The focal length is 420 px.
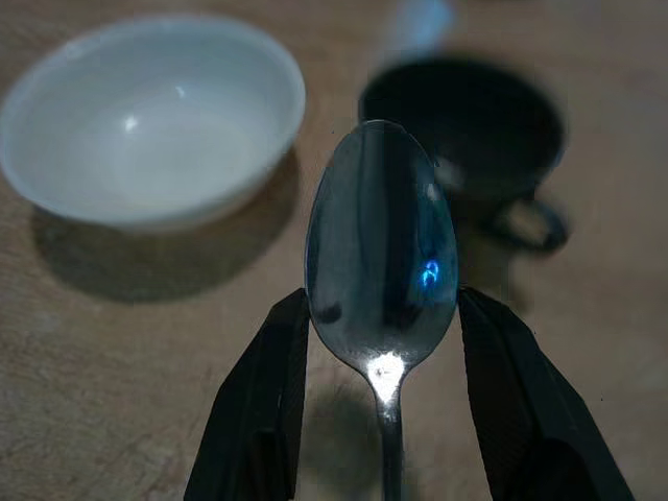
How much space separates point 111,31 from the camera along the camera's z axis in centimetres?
21.9

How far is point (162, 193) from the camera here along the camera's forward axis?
213 mm

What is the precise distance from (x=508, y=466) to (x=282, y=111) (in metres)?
0.195

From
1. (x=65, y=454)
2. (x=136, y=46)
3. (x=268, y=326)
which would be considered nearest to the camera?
(x=268, y=326)

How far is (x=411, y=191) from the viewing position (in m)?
0.106

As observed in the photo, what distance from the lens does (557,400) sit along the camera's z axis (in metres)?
0.069

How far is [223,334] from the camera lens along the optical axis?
186mm

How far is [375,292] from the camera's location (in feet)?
0.327

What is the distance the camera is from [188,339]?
0.606 ft

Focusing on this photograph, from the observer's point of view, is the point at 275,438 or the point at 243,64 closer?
the point at 275,438

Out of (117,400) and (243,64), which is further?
(243,64)

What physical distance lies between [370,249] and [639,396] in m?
0.152

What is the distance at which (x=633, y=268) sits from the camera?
203 millimetres

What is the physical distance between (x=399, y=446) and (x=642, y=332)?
0.157 metres

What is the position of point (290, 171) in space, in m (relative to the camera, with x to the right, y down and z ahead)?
(-0.024, -0.040, 0.233)

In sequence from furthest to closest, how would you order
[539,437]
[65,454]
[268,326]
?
1. [65,454]
2. [268,326]
3. [539,437]

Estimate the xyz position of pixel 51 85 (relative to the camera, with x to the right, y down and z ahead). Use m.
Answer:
(-0.136, -0.077, 0.204)

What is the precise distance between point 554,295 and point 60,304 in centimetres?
22.7

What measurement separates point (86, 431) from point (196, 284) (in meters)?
0.072

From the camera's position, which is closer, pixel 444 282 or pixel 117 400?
pixel 444 282

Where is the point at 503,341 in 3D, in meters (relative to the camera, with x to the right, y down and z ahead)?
(0.032, 0.018, 0.081)

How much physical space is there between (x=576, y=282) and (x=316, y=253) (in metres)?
0.150

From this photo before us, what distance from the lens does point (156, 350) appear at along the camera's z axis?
0.182 metres
